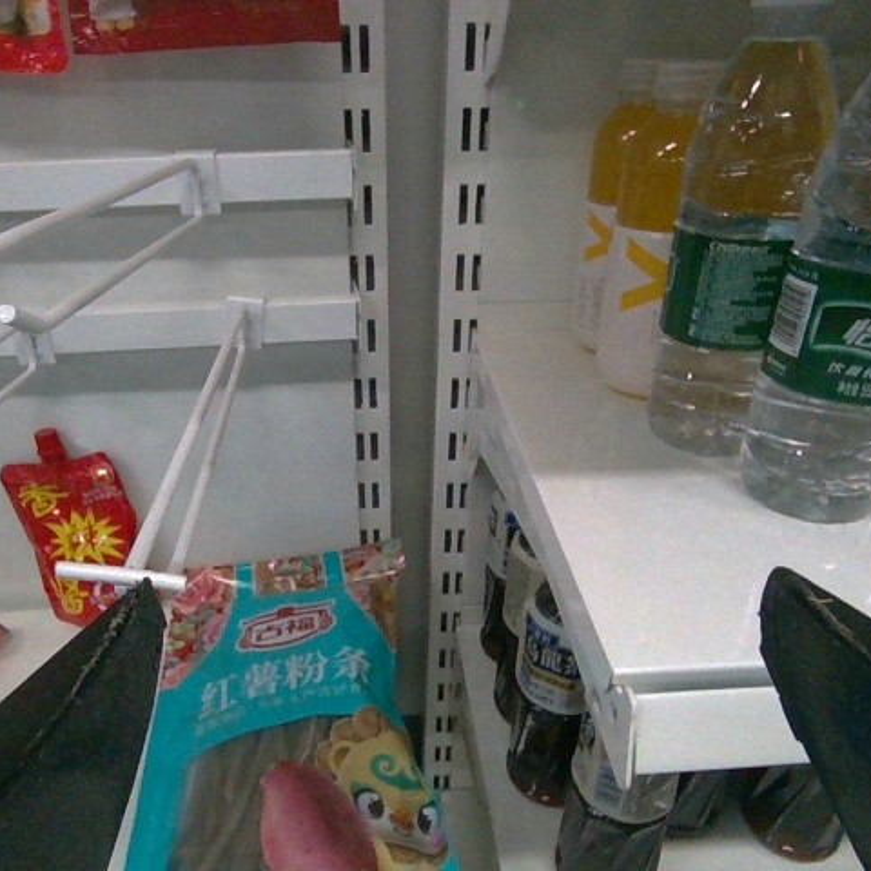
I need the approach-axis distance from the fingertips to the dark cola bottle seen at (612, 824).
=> 17.7 centimetres
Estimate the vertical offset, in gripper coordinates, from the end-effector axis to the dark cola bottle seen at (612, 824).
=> 32.7 centimetres down
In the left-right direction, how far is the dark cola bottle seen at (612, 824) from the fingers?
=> 11.8 centimetres to the right
